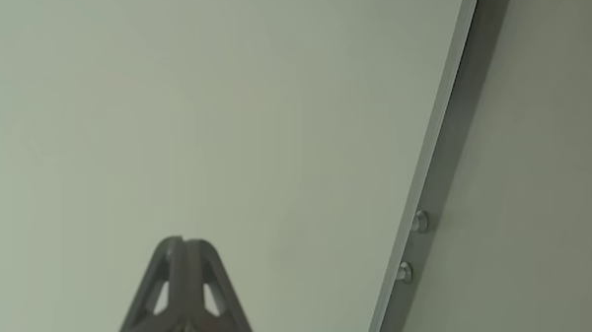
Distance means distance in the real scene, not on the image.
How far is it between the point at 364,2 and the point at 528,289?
1.345 feet

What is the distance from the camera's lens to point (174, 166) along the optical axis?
2.146ft

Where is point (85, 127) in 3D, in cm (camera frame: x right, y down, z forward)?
(-27.1, -5.3, 59.6)

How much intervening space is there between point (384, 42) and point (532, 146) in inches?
8.68

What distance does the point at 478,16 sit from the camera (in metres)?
0.79

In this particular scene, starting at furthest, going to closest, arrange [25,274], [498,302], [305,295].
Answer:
[305,295] > [498,302] > [25,274]

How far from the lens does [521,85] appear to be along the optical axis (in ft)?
2.31

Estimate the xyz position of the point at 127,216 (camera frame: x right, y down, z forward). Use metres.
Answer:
(-0.237, 0.071, 0.660)

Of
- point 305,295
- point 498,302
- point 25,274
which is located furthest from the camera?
point 305,295

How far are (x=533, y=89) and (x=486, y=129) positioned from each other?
0.09 m

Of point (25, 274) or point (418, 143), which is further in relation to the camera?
point (418, 143)

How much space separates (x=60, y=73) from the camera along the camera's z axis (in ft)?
1.84

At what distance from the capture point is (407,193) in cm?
78.7

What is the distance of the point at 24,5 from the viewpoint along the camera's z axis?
1.712ft

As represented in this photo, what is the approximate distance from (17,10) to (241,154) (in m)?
0.34

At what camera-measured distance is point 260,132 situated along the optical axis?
0.68 m

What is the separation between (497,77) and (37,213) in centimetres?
65.4

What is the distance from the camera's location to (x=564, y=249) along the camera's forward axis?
63.0 centimetres

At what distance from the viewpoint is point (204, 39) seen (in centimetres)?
60.5

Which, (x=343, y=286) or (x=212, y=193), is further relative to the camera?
(x=343, y=286)

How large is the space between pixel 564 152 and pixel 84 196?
58.9 cm

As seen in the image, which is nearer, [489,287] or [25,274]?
[25,274]

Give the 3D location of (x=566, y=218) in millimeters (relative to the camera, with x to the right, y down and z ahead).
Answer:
(299, 62, 631)
